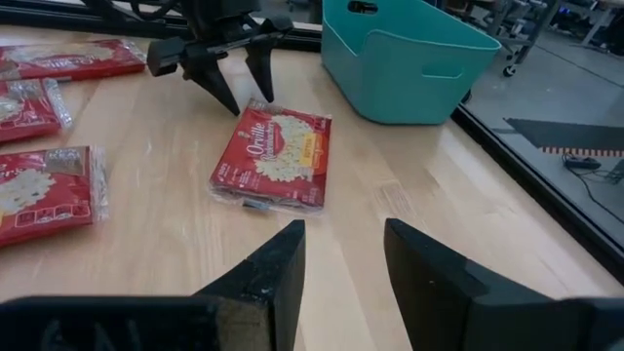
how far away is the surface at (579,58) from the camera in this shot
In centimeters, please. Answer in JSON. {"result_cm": 443}
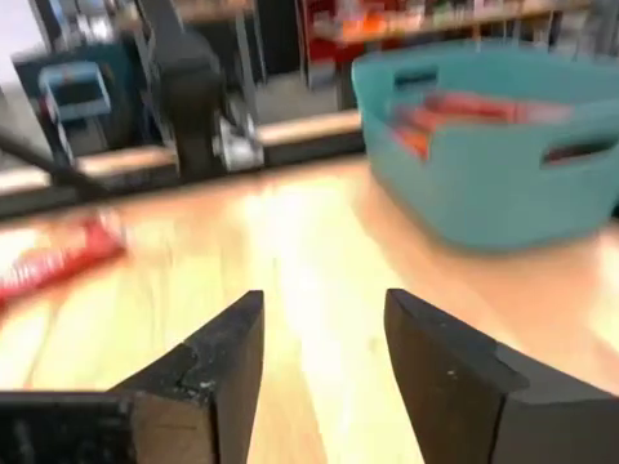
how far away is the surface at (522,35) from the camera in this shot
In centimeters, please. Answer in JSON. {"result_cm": 326}
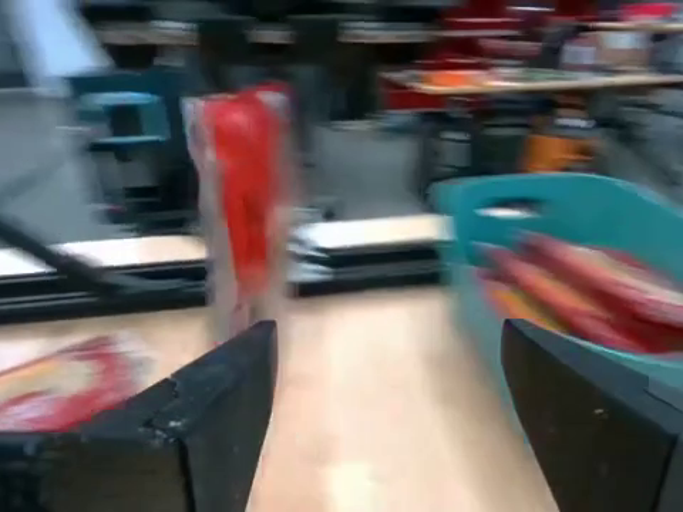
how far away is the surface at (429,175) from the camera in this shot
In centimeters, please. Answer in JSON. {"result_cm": 283}
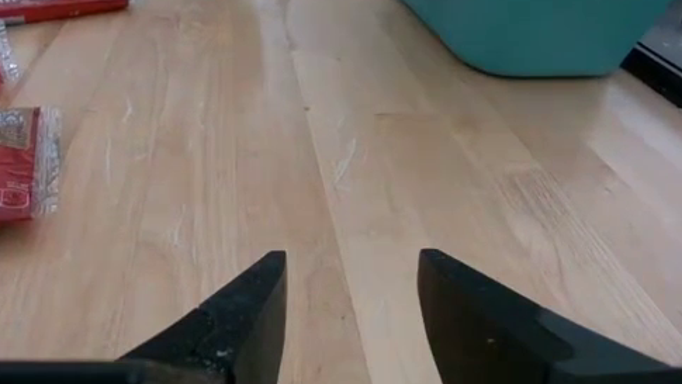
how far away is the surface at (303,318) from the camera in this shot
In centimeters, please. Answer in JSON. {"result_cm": 19}
